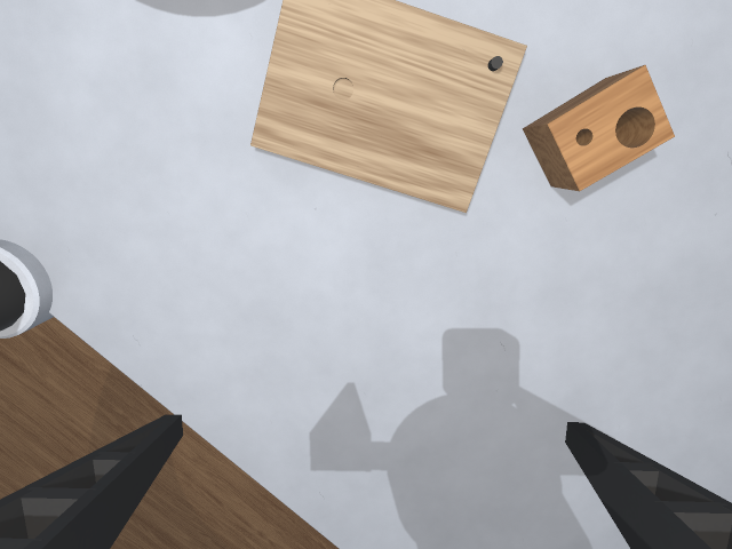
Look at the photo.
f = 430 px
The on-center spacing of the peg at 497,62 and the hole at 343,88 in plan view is 11.8 centimetres.
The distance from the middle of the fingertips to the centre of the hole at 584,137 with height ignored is 17.4 centimetres.
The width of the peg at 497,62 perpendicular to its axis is 0.9 centimetres.
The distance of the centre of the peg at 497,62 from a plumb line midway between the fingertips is 16.6 centimetres.
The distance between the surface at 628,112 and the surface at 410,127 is 16.6 centimetres.
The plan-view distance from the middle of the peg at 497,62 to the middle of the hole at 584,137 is 8.1 centimetres.
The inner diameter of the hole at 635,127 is 2.8 centimetres.
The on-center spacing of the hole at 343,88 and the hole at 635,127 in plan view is 21.4 centimetres.
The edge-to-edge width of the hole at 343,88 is 1.6 centimetres.
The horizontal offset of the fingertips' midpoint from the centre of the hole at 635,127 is 20.9 centimetres.
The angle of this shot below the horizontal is 75°.
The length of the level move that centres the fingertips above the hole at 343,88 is 12.1 centimetres.
